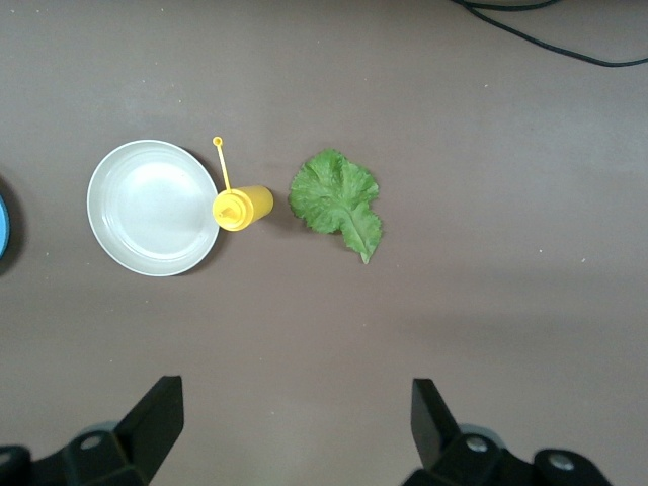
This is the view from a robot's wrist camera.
Is the robot's tool lined up with the green lettuce leaf, allowing 40 mm of error? Reply YES or NO.

NO

how far is the green lettuce leaf in front of gripper along the direction its pointing
Report lengths in millimetres. Just the number.

410

